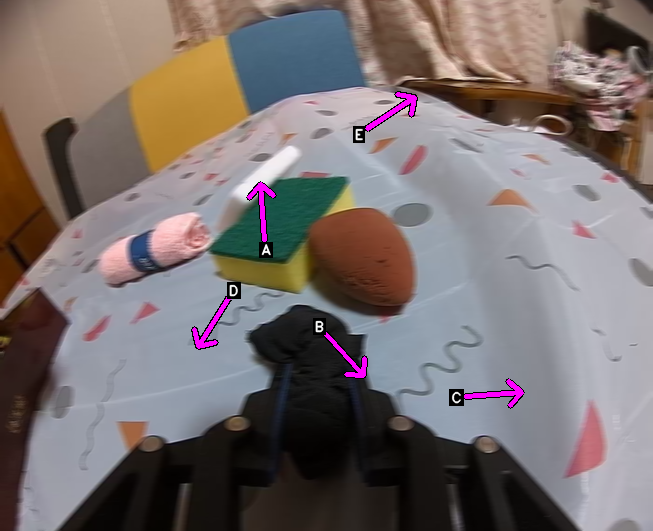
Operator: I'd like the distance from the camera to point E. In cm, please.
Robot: About 61.5 cm.
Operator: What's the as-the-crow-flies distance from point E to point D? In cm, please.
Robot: About 72.8 cm, straight-line.
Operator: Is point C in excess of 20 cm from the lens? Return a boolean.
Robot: False
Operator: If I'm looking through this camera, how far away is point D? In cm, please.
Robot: 15.8 cm or so.
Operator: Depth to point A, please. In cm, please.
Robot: 22.3 cm or so.
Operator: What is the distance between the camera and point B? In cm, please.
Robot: Close to 9.8 cm.
